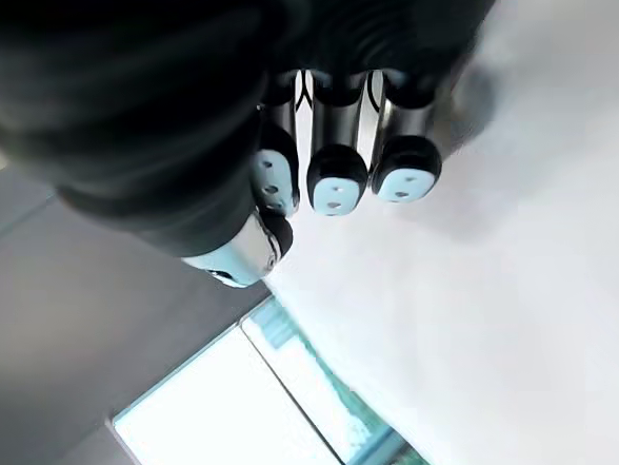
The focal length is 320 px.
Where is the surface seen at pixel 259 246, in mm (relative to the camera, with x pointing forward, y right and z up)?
(108, -17, -5)

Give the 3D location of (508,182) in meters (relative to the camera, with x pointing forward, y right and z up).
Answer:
(0.118, 0.073, 0.018)

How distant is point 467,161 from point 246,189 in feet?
0.31

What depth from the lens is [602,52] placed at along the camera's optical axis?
7.8cm

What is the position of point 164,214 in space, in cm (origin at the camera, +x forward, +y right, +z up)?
(6.5, -2.9, 0.4)

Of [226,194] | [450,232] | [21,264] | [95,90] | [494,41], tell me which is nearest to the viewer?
[95,90]

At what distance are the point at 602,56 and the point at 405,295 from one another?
0.17 m

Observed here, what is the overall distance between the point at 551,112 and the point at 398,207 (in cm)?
8.6

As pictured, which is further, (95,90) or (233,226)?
(233,226)

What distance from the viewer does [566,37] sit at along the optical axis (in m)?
0.08

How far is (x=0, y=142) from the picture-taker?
0.171 feet

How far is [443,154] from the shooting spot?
0.13 meters

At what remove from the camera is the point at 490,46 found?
9.8cm

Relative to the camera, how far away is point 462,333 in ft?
0.63

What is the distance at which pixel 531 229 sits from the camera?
0.12 metres

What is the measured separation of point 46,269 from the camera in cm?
144.5

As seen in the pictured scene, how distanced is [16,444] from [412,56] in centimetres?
226.6

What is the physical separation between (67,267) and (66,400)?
2.182ft

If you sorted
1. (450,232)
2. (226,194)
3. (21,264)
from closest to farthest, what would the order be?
(226,194)
(450,232)
(21,264)

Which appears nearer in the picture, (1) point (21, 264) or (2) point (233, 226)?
(2) point (233, 226)

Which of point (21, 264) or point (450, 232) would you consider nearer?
point (450, 232)

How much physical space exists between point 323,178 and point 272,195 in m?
0.02

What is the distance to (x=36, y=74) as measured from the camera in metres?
0.04
